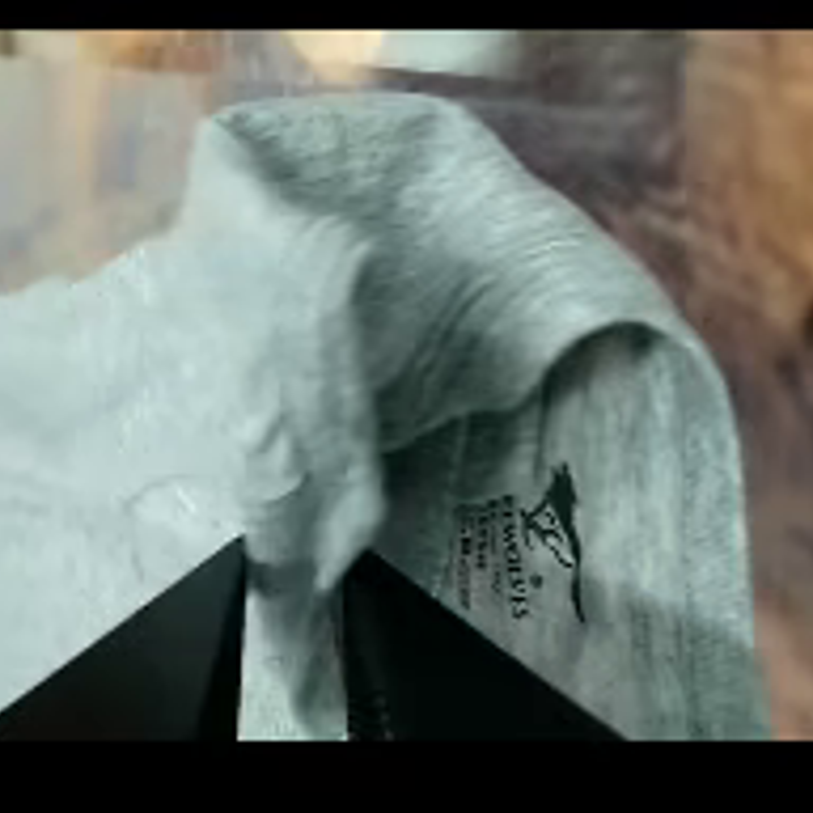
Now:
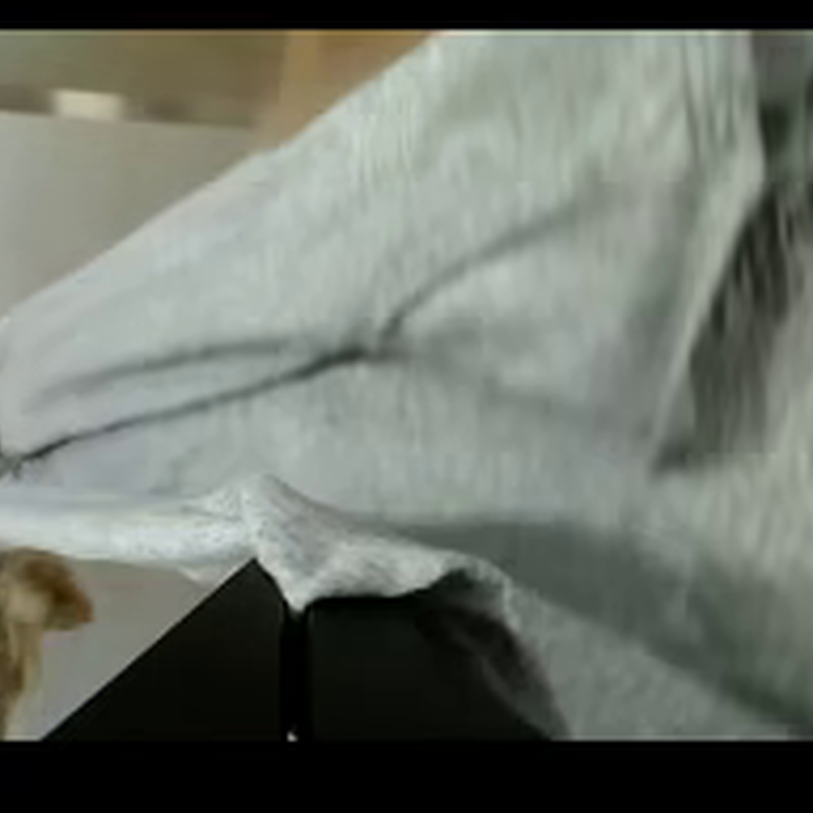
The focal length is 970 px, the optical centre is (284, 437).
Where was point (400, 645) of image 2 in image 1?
on the gripper
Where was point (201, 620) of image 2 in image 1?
on the gripper
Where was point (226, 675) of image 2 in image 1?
on the gripper
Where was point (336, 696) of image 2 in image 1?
on the gripper
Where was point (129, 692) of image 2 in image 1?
on the gripper
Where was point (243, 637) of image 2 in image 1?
on the gripper
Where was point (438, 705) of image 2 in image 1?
on the gripper
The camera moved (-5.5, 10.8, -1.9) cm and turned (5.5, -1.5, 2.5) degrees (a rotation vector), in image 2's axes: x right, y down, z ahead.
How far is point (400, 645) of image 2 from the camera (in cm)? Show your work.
Match in image 1: it moves with the camera, so can't triangulate
Depth by eye: about 14.5 cm
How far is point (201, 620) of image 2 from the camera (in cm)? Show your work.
Match in image 1: it moves with the camera, so can't triangulate
Depth by eye: about 15.3 cm
